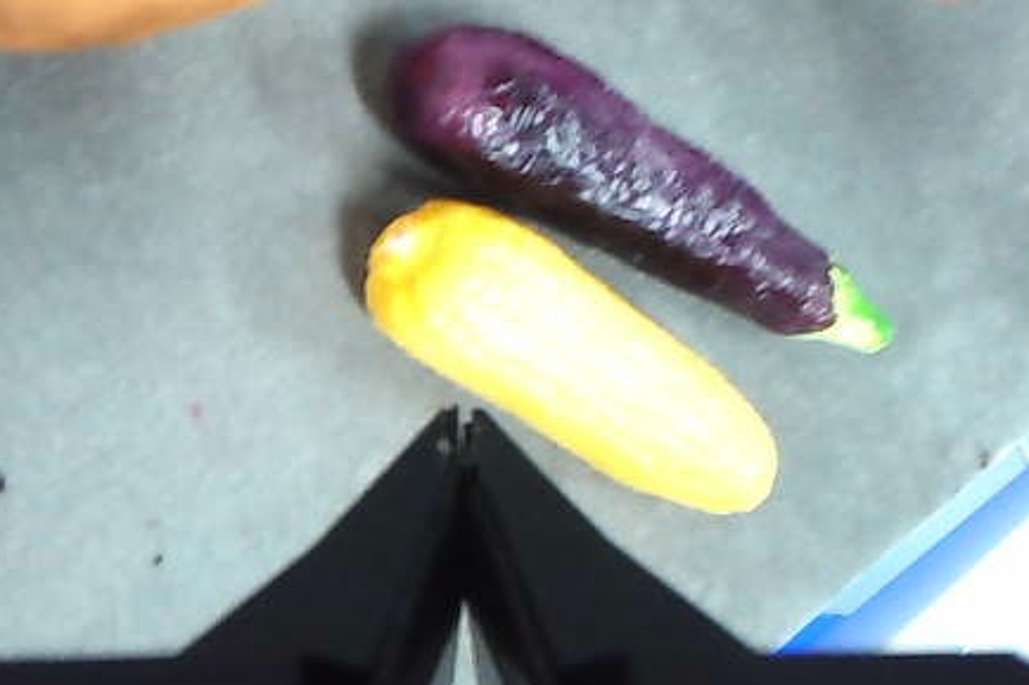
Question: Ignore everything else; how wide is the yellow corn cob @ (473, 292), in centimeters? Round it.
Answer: Around 4 centimeters across.

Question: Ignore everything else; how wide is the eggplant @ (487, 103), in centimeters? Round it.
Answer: Around 3 centimeters across.

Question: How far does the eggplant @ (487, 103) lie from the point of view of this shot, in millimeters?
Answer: The depth is 248 millimeters.

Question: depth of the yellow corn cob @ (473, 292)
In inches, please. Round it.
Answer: Depth: 9 inches.

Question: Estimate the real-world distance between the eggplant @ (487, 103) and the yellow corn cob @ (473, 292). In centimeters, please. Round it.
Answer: About 4 centimeters, straight-line.

